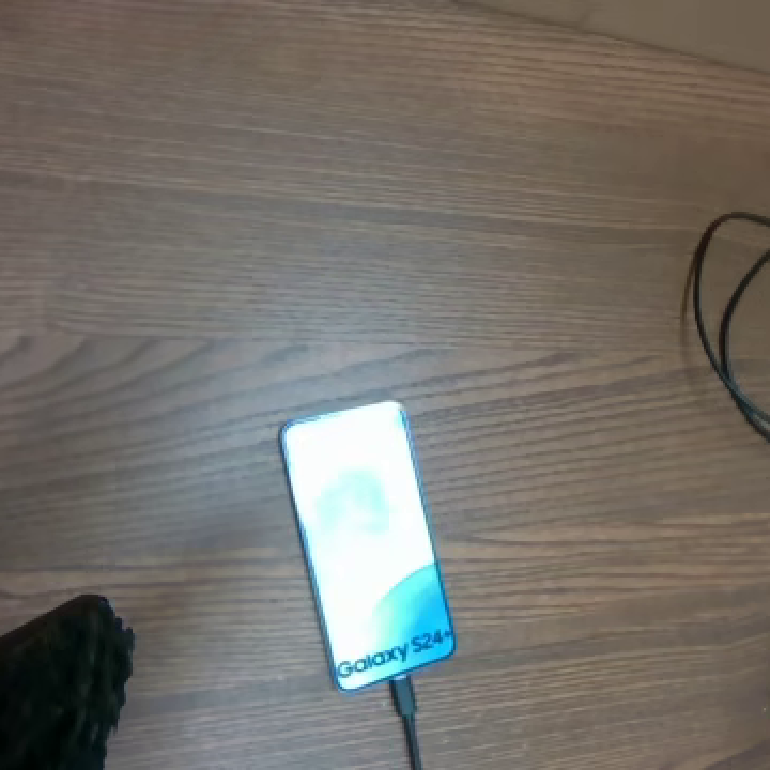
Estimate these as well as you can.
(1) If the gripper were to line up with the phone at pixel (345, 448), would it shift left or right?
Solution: Left
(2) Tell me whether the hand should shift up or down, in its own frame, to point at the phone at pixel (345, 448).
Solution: Down
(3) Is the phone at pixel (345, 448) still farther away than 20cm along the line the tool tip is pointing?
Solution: Yep
